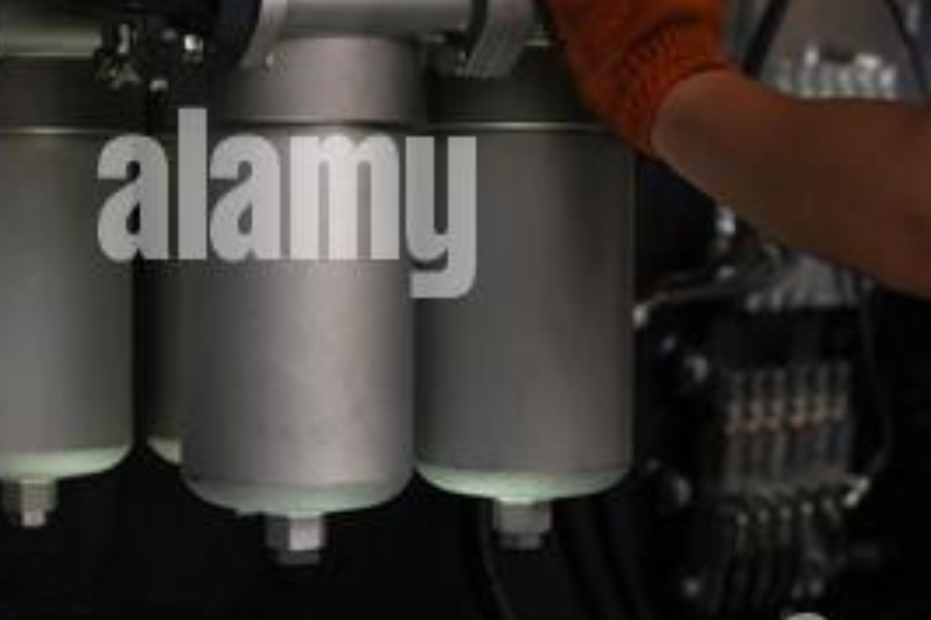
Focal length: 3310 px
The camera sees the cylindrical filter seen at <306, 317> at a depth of 1.86 meters.
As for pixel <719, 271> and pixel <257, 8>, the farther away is pixel <719, 271>.
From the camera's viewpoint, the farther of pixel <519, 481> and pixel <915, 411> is pixel <915, 411>.
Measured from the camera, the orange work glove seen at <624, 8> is 1.87 meters away.
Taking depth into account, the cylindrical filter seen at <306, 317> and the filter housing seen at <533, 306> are 0.15 meters apart.
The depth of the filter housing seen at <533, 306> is 1.93 meters.
